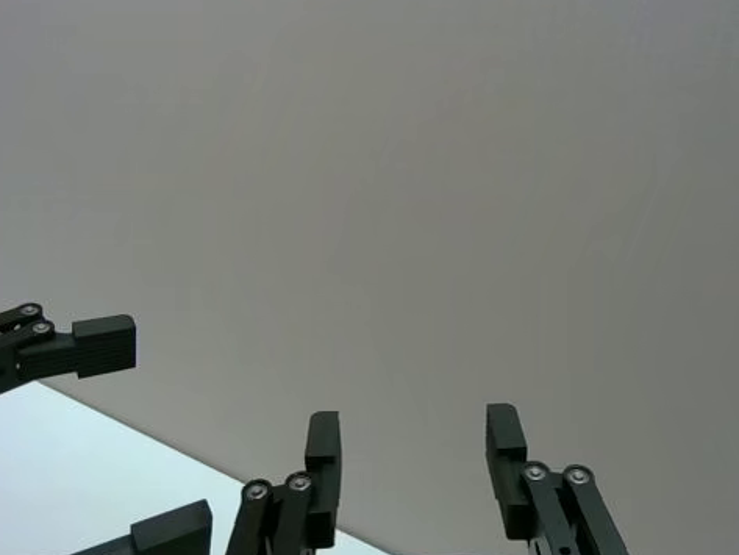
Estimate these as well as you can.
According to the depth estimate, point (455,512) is thirty-five centimetres from the camera.
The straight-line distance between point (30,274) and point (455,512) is thirty-seven centimetres.
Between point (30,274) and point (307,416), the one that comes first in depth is point (307,416).
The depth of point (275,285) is thirty-seven centimetres.
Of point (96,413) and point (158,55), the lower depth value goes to point (158,55).
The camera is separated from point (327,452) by fifteen centimetres.
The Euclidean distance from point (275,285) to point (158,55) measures sixteen centimetres.
